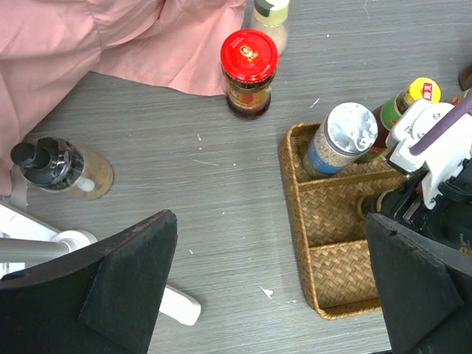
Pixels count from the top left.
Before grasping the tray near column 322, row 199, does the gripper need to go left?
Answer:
No.
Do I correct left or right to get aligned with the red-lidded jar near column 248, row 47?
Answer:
Left.
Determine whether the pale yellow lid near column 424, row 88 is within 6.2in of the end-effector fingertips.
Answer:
No.
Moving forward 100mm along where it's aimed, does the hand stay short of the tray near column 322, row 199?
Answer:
Yes.
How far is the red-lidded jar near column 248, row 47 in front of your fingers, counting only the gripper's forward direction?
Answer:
Around 26.5cm.
